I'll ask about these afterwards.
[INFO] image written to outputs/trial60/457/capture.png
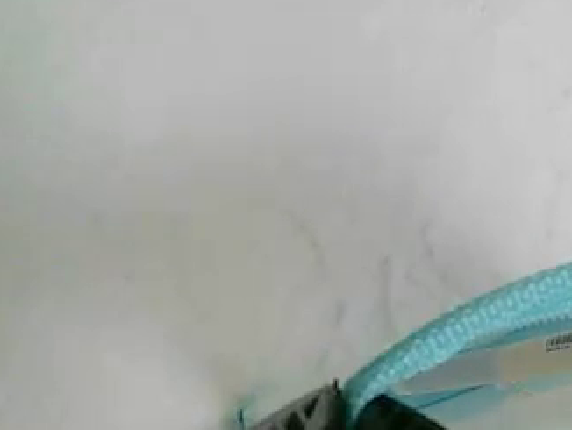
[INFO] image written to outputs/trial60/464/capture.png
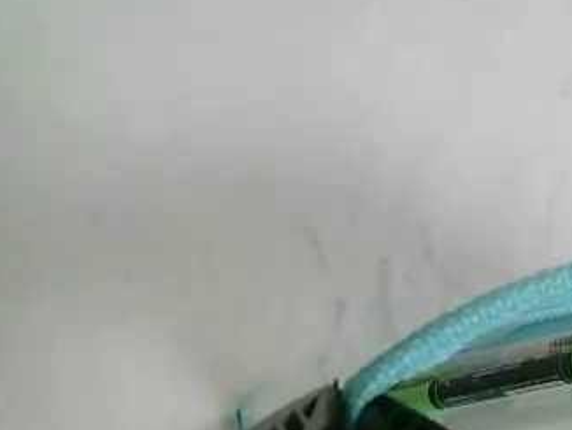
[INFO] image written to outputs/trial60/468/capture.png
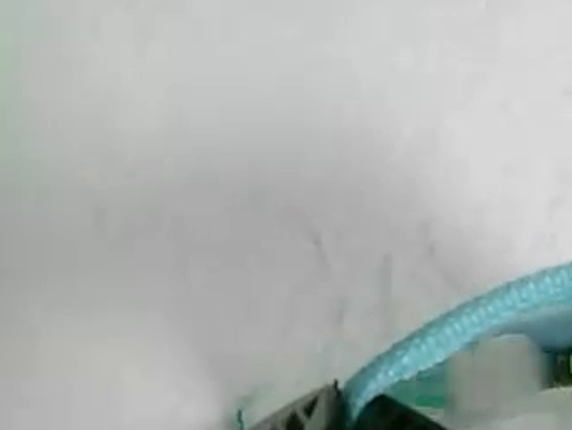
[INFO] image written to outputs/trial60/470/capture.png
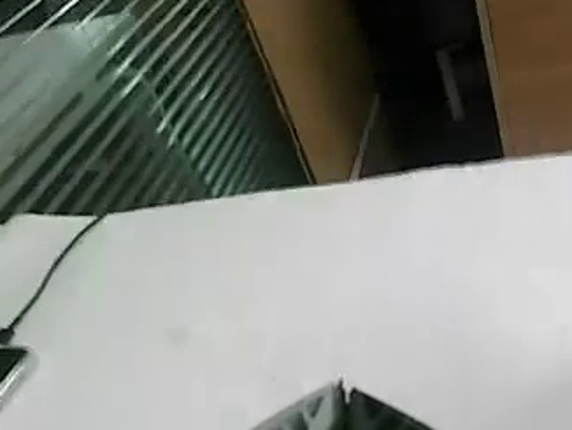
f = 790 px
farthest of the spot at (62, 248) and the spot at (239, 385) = The spot at (62, 248)
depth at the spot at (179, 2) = 1136 mm
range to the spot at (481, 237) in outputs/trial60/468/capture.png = 353 mm
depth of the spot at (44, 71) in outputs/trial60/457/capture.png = 418 mm
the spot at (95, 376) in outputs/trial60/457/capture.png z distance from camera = 350 mm
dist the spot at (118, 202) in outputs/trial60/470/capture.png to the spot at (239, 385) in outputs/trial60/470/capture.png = 542 mm
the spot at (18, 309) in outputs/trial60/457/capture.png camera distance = 367 mm
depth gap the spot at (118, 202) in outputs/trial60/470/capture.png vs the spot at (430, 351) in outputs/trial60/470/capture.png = 548 mm
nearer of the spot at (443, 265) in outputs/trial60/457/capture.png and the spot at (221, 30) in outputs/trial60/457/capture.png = The spot at (443, 265) in outputs/trial60/457/capture.png
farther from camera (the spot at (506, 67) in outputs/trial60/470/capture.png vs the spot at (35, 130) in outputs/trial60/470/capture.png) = The spot at (506, 67) in outputs/trial60/470/capture.png
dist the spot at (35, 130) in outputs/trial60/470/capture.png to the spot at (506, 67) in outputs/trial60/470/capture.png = 938 mm
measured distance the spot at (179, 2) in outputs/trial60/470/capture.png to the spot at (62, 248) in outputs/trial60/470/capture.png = 570 mm
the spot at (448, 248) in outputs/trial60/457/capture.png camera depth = 353 mm
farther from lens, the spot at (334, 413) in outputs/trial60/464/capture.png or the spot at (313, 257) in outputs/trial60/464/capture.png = The spot at (313, 257) in outputs/trial60/464/capture.png
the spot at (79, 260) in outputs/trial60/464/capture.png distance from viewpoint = 373 mm
